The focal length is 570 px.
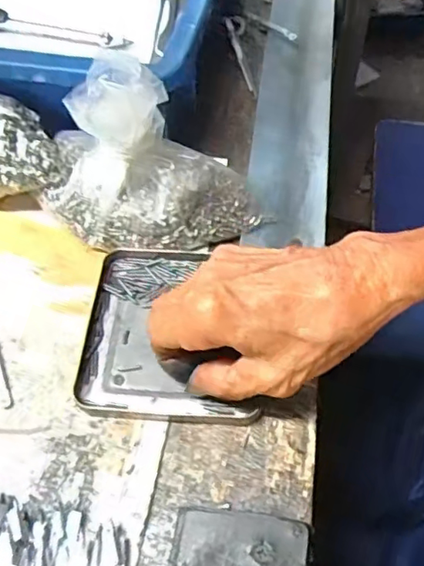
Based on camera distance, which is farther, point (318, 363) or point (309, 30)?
point (309, 30)

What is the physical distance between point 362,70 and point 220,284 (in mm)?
1377

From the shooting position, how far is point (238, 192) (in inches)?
13.62

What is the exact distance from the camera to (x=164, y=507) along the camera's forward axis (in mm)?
266

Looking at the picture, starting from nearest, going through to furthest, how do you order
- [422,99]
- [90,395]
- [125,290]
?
[90,395]
[125,290]
[422,99]

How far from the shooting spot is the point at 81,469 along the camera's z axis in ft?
0.915

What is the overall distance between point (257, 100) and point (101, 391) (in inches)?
9.57

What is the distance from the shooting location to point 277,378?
9.56 inches

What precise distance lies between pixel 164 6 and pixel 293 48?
0.131 meters

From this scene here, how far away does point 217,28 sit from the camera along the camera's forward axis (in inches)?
18.22

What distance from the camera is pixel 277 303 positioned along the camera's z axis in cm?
23.4

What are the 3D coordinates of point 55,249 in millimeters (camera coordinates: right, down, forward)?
(-96, -21, 353)

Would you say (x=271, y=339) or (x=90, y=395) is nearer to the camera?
(x=271, y=339)

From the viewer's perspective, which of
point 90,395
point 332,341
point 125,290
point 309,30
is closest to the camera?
point 332,341

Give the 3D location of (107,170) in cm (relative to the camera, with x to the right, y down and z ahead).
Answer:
(-6.0, -6.5, 32.8)

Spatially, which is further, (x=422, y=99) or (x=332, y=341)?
(x=422, y=99)

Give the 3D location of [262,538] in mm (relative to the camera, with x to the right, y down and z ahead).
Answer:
(22, 110, 247)

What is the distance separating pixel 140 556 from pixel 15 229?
8.28 inches

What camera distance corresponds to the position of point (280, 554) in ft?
0.797

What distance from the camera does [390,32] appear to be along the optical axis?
4.897 ft

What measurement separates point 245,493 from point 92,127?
0.621ft

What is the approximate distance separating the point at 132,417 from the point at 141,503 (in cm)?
4.2

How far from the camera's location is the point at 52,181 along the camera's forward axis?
0.346 metres
